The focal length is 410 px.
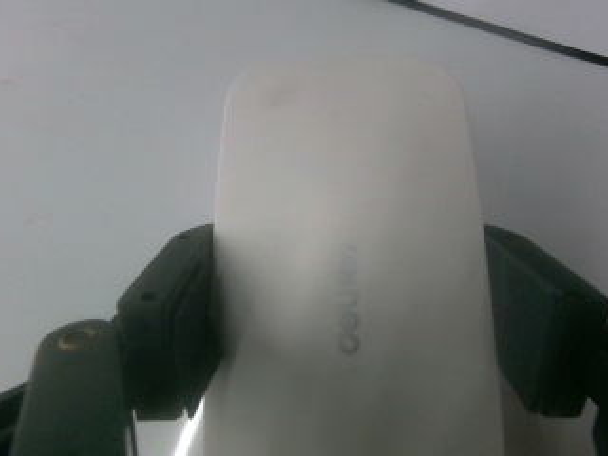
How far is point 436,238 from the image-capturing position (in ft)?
0.291

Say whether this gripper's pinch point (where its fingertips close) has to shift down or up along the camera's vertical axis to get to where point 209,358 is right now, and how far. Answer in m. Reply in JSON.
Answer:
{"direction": "down", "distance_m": 0.019}

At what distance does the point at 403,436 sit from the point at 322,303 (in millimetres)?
30

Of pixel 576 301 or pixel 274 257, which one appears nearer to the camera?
pixel 576 301

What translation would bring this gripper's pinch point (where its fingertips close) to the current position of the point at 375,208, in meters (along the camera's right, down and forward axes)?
(0.006, -0.012, -0.023)

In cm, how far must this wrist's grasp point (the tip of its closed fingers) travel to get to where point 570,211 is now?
6.8

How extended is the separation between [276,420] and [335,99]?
0.240ft

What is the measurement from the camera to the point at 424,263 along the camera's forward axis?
0.286 feet

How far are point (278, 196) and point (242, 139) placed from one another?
1.7 cm

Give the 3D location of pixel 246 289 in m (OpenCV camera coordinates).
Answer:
(-0.012, 0.013, 0.089)

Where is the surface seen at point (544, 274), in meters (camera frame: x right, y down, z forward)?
(0.043, 0.008, 0.073)

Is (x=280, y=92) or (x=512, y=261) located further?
(x=280, y=92)

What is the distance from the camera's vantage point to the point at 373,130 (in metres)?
0.096

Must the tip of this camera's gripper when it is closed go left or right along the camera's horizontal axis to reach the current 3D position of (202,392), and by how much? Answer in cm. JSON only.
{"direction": "left", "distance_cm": 3.0}

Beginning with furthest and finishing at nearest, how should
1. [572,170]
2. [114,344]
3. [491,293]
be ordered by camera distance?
1. [572,170]
2. [491,293]
3. [114,344]

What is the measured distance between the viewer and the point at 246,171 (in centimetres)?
9.6

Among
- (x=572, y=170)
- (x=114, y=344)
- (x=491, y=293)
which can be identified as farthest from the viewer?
(x=572, y=170)

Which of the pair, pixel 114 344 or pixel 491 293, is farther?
pixel 491 293

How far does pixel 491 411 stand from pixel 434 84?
73 millimetres

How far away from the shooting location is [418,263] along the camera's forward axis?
87mm

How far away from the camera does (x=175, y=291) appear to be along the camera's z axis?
7.3cm

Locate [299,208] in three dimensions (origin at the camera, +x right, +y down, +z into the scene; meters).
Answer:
(-0.001, -0.004, 0.092)

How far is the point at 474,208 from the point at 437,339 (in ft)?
0.097

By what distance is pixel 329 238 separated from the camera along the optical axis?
3.53 inches

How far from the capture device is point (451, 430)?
0.080 m

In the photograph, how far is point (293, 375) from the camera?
0.084 metres

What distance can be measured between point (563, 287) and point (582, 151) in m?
0.073
